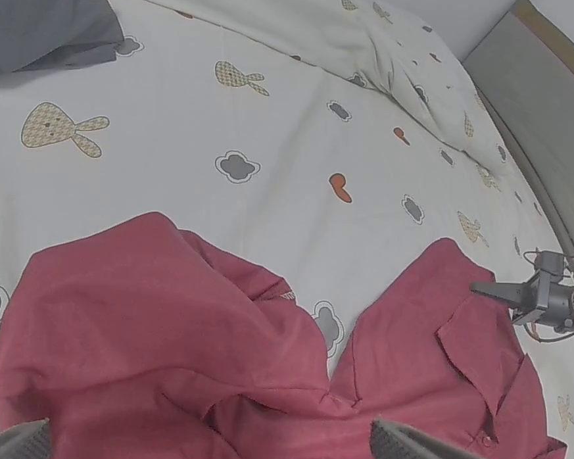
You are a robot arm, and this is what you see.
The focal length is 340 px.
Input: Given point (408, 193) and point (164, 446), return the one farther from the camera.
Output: point (408, 193)
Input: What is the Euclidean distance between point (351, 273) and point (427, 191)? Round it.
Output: 28 centimeters
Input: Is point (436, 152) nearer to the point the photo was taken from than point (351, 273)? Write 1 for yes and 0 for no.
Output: 0
